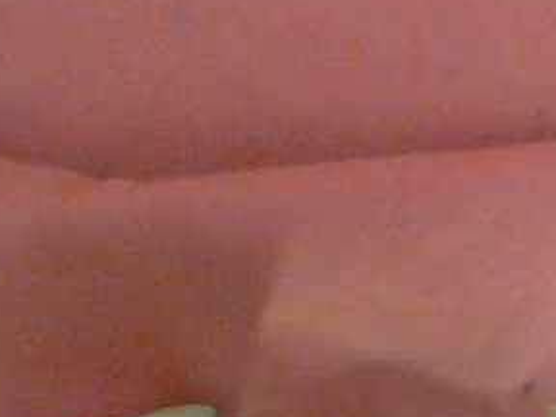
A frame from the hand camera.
real distance pixel <317, 172> to pixel <323, 410>	3 centimetres
pixel <143, 224> observed depth	10 centimetres
estimated depth of pixel <242, 230>	10 centimetres
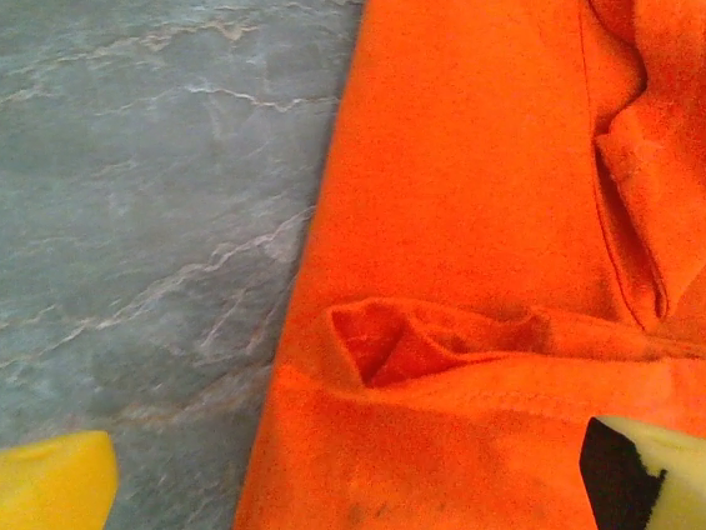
real distance pixel <647, 243> to pixel <501, 13>	9 centimetres
pixel <180, 360> observed depth	14 centimetres
estimated depth of pixel <304, 420>	14 centimetres
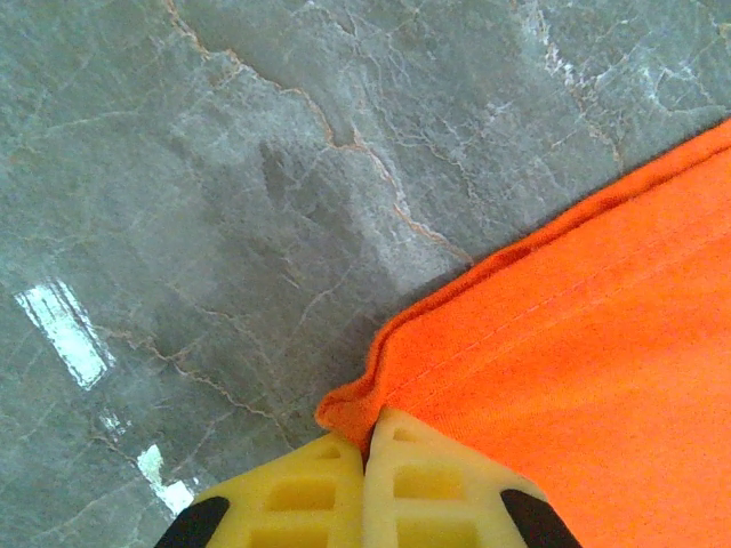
real distance pixel <377, 399> to pixel <699, 383>	8 centimetres
pixel <377, 399> observed depth	9 centimetres
estimated depth of pixel <242, 125>	9 centimetres
